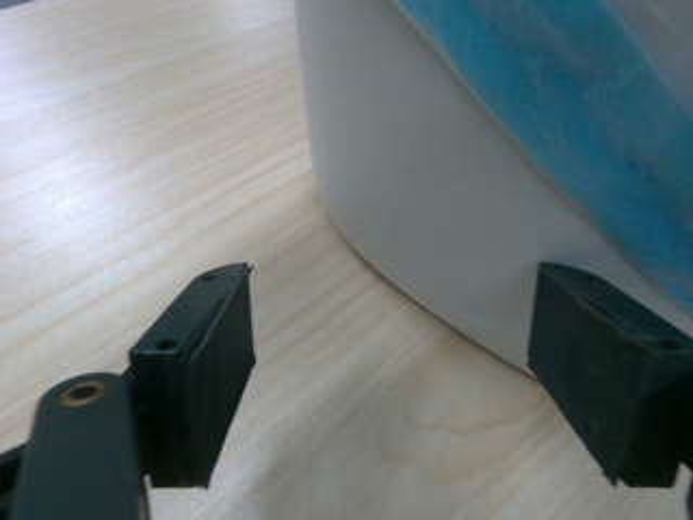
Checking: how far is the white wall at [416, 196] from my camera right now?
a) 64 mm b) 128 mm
b
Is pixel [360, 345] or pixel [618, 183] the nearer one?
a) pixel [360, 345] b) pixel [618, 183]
b
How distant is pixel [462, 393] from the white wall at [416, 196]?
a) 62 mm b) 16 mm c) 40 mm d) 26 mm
a
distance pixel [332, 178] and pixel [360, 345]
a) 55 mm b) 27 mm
a
